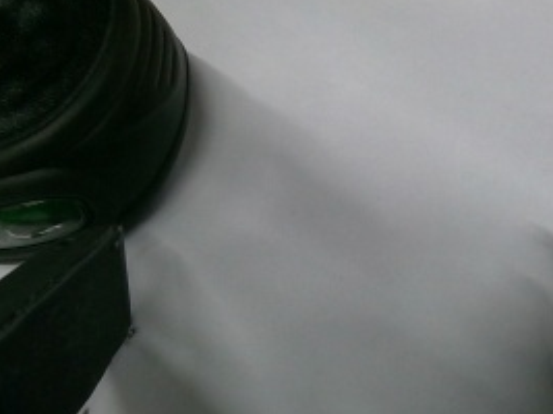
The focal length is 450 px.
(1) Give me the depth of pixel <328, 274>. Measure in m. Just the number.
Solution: 0.110
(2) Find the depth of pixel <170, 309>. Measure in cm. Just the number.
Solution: 10.9
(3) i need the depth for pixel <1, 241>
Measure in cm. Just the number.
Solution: 10.2
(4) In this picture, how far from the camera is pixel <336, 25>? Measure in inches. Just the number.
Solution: 5.6
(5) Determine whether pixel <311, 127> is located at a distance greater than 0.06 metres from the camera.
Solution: yes
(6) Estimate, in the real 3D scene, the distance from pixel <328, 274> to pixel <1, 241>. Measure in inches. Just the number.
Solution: 2.9
